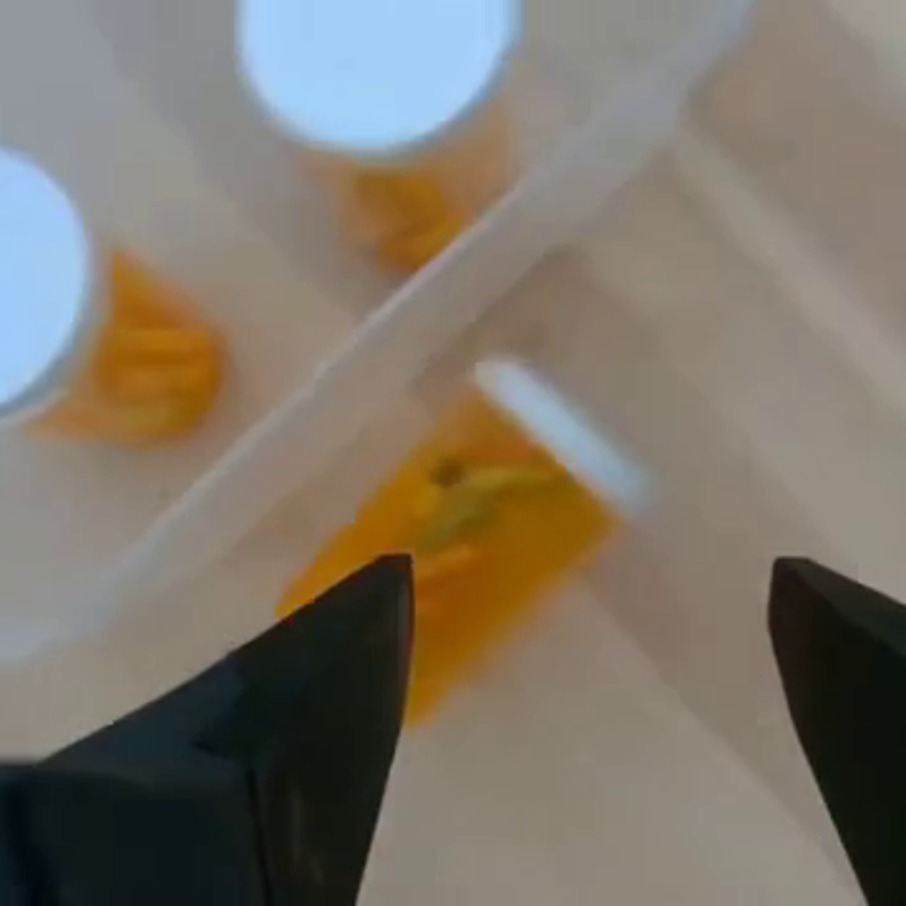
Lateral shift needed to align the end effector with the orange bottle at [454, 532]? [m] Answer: Maybe 0.022 meters left.
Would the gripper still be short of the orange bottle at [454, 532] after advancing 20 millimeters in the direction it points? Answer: yes
